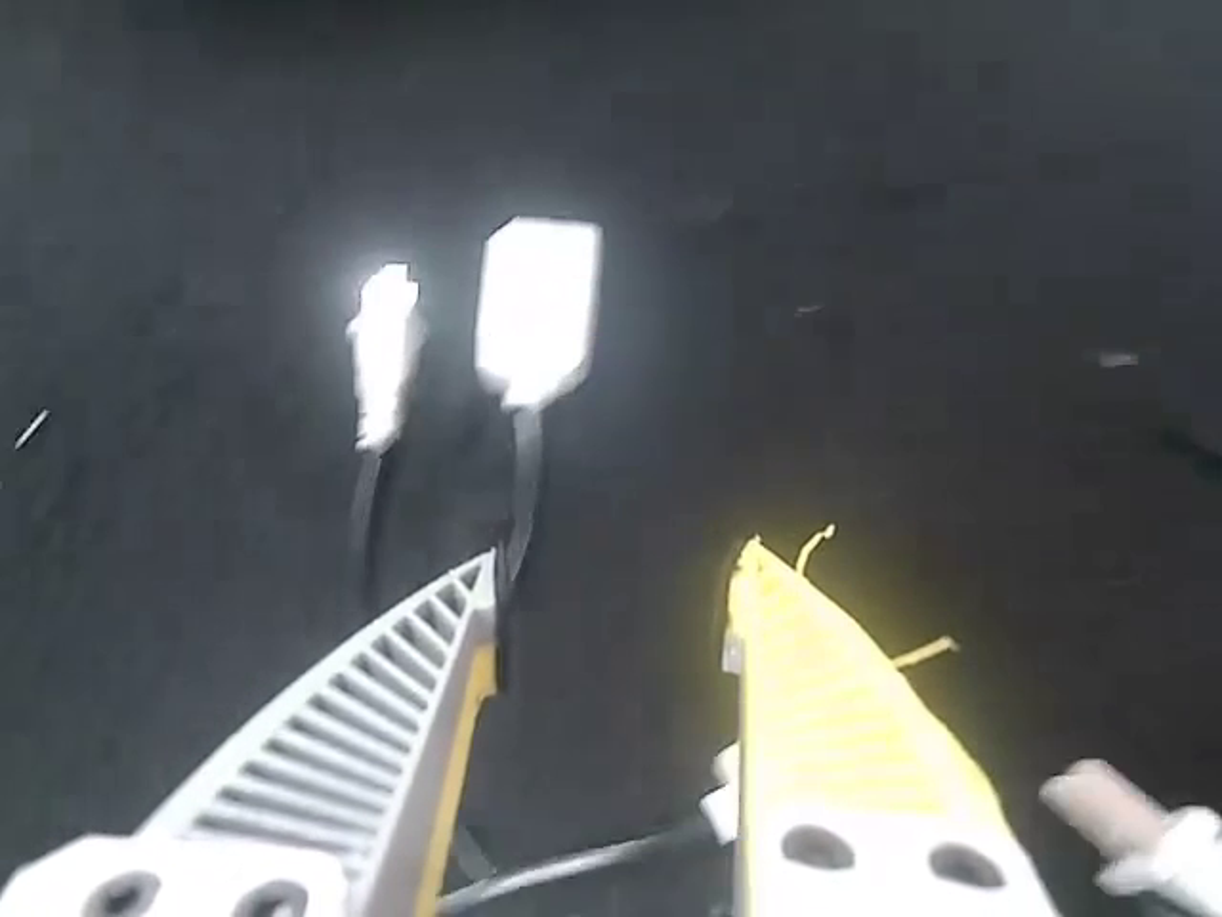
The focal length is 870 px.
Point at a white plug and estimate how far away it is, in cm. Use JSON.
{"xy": [384, 348], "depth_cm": 28.3}
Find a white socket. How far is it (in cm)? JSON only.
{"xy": [539, 312], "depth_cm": 28.8}
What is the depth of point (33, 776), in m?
0.23
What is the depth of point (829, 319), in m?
0.29
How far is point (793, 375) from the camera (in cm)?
28.4
